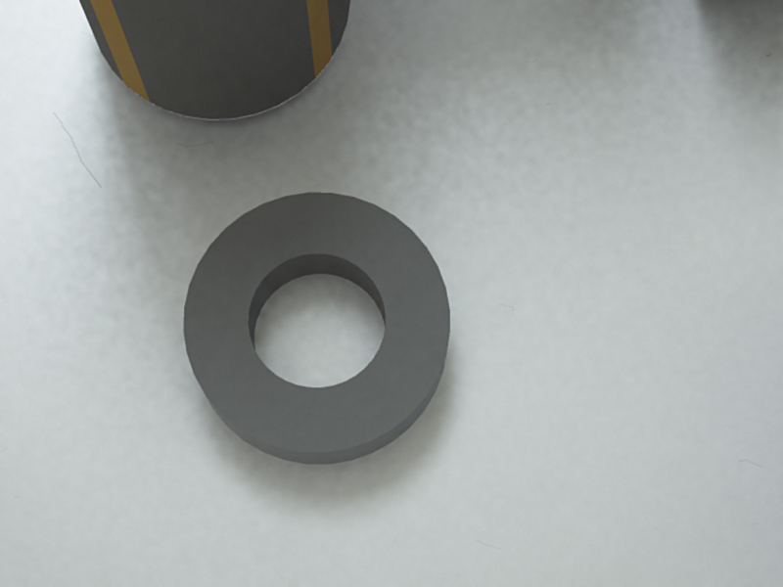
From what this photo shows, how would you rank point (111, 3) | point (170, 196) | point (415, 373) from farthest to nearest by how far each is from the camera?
point (170, 196) > point (415, 373) > point (111, 3)

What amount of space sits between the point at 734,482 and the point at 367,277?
0.100 metres

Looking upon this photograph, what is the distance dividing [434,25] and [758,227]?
3.77 inches

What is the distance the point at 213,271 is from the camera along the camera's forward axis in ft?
1.351

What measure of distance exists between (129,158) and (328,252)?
0.062m

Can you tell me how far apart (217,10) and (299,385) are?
8.9cm

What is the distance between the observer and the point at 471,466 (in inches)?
16.54

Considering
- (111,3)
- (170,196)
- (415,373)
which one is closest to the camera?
(111,3)

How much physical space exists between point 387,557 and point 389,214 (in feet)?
0.265

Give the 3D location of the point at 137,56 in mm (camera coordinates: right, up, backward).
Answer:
(-58, 55, -405)

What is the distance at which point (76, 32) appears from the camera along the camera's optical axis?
1.465 ft

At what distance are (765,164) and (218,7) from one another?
0.489ft

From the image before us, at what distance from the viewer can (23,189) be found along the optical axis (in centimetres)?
43.7

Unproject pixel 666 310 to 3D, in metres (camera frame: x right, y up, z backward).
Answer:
(0.067, -0.004, -0.429)

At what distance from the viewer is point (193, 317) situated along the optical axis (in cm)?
40.9

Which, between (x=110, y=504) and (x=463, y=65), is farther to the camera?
(x=463, y=65)

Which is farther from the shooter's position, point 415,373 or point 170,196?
point 170,196

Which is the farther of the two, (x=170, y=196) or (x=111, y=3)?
(x=170, y=196)

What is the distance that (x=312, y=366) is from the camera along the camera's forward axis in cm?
42.6

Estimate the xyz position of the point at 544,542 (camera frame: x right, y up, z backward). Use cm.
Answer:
(3.6, -5.9, -41.6)

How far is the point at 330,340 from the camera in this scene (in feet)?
1.402

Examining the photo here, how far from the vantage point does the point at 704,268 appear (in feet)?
1.417

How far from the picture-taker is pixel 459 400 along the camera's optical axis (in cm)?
42.4
